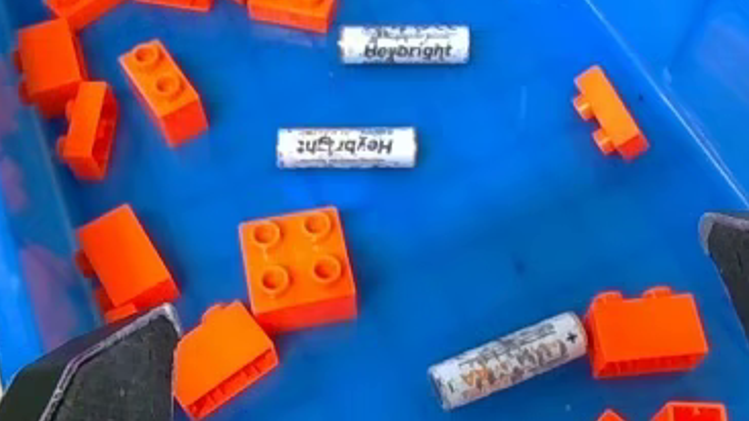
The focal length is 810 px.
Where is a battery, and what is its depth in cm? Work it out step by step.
Pixel: (511, 360)
Edge pixels: (435, 390), (584, 329)
Span in the image = √((584 - 435)² + (390 - 329)²) = 161 px
True span ≈ 4.6 cm
Depth = focal length · true span / span in the image = 810 · 4.6 / 161 = 23.1 cm
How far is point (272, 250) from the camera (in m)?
0.230
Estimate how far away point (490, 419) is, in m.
0.223
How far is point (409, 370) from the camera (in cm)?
22.7
